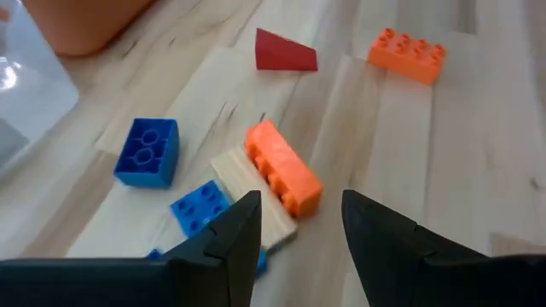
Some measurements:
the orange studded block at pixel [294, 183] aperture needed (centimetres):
2.6
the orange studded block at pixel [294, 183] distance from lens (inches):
6.8
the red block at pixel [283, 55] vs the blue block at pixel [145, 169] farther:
red block
